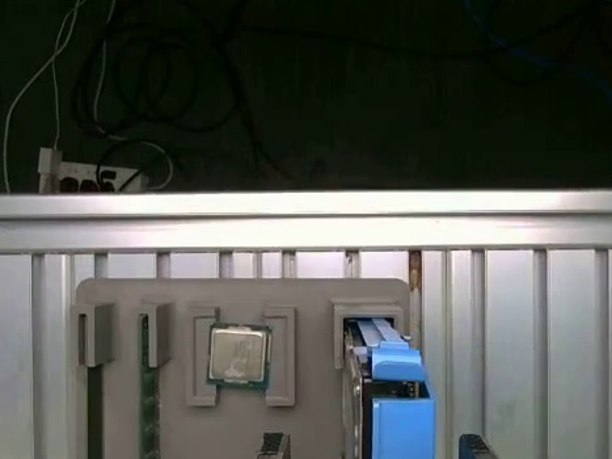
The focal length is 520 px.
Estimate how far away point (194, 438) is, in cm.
32.0
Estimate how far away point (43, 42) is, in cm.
116.1
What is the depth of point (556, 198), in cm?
32.7
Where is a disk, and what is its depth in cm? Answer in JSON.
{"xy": [399, 432], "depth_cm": 16.9}
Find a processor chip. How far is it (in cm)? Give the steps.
Location: (239, 353)
Edges: (237, 386), (241, 325)
Apparent size = √((241 − 237)² + (386 − 325)²) = 61 px
Physical size ≈ 3.6 cm
Distance from the camera = focal length × physical size ÷ apparent size = 520 × 3.6 ÷ 61 = 30.7 cm
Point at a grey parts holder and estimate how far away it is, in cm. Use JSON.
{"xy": [316, 304], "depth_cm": 32.0}
